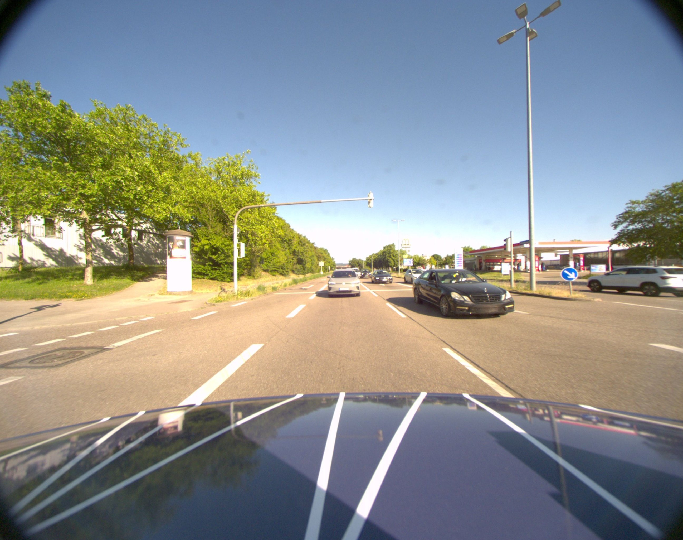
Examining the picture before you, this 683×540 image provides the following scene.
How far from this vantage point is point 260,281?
28.8 meters

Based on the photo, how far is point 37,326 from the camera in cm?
794

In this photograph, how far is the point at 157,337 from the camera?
6.51 metres

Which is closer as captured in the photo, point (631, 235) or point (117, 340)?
point (117, 340)

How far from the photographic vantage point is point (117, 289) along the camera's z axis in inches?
652

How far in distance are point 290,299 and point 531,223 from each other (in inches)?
539

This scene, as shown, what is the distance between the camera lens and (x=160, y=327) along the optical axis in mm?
7748

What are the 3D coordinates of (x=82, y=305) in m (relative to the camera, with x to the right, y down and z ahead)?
(-12.96, 1.66, 11.95)

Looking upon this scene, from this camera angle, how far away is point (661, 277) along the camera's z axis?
12026mm

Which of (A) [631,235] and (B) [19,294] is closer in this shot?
(B) [19,294]

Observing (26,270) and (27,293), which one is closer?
(27,293)

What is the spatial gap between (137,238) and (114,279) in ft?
86.3

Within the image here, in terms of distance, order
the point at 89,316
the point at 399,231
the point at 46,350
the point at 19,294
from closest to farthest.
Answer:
the point at 46,350, the point at 89,316, the point at 19,294, the point at 399,231

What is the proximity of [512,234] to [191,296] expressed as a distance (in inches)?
798

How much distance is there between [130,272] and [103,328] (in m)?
22.0

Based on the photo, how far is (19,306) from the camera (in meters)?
11.8

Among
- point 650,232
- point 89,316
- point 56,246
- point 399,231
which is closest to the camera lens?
point 89,316

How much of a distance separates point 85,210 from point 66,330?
13.1m

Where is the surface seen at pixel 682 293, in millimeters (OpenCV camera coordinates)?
(15759, 939, 11126)

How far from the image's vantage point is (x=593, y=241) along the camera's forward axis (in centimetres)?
4587

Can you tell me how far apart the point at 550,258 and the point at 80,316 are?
99364 mm

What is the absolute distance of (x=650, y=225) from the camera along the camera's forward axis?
20.5 metres

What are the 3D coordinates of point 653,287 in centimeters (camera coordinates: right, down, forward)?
(1575, 72, 1216)
